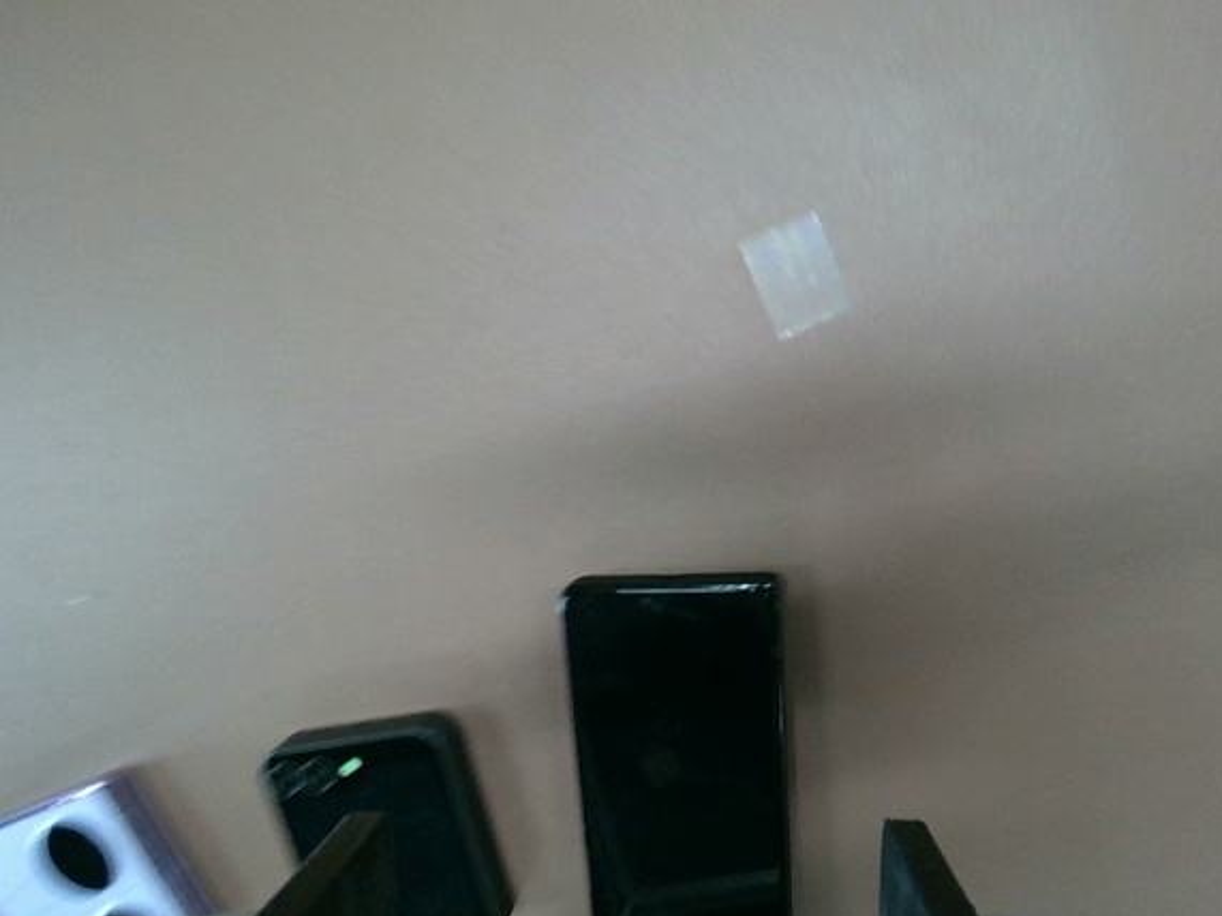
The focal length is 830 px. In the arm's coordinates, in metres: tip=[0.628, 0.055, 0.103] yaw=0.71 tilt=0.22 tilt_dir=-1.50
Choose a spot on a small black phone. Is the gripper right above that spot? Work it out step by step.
Small black phone: pixel (673, 653)
Spot straight below the gripper: (701, 636)
Gap right in the picture ≈ -0.009 m
Gap up in the picture ≈ -0.006 m
Picture right, in the arm's axes = (cos(yaw), sin(yaw)) = (cos(0.71), sin(0.71)) = (0.758, 0.652)
Picture up, in the arm's axes = (-sin(yaw), cos(yaw)) = (-0.652, 0.758)
Move = gap right * picture right + gap up * picture up = -0.009 * (0.758, 0.652) + (-0.006) * (-0.652, 0.758) = (-0.003, -0.010) m
New position = tip + move = (0.628, 0.055) + (-0.003, -0.010) = (0.625, 0.045) m
Length of the move = sqrt((-0.003)^2 + (-0.010)^2) = 0.010 m
Lined up (within 0.02 m)? 0.010 < 0.02, so yes
